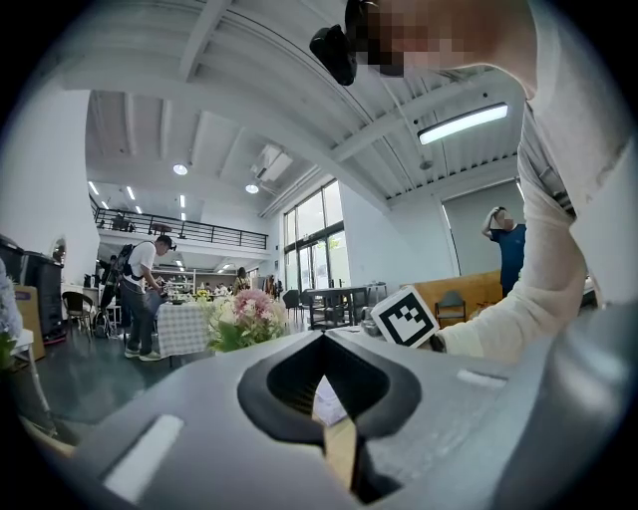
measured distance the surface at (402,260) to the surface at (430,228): 0.90 m.
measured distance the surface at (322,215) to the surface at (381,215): 2.31 m.
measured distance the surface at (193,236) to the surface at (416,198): 7.65 m.
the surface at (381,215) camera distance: 3.46 m.
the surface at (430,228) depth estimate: 2.70 m.
